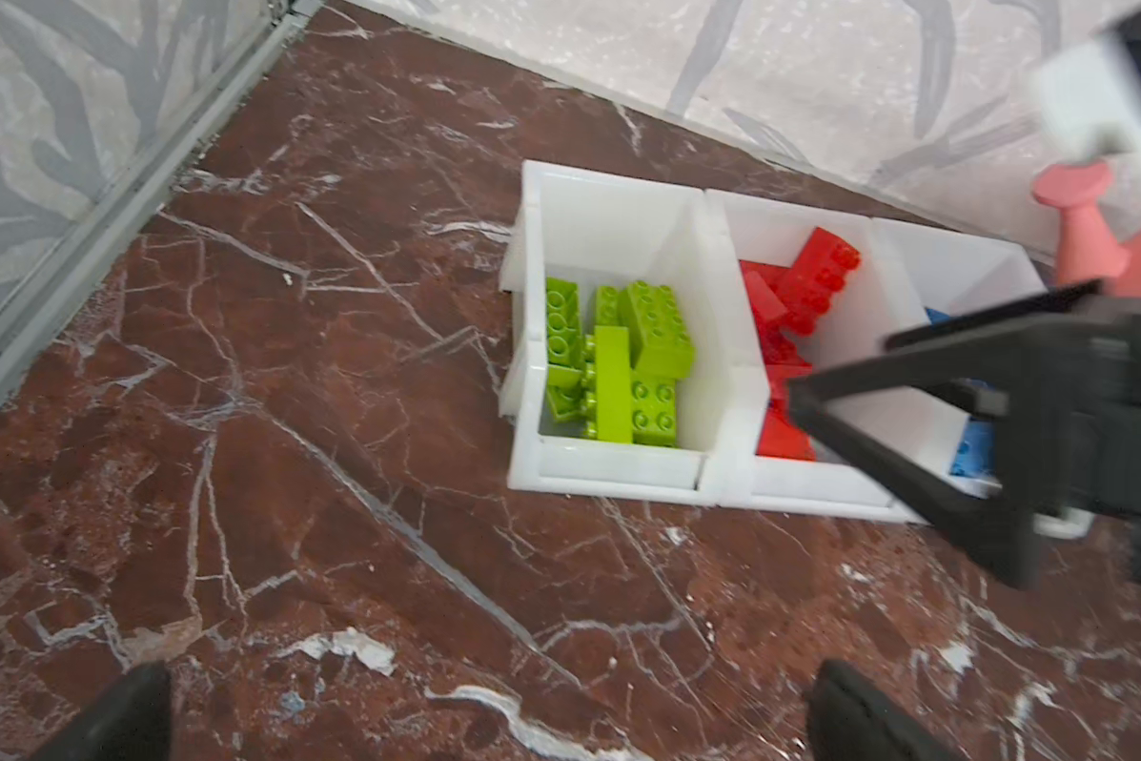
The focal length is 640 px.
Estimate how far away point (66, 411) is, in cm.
34.2
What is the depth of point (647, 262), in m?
0.46
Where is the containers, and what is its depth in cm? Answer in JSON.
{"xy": [612, 474], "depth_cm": 34.5}
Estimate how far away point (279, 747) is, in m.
0.28
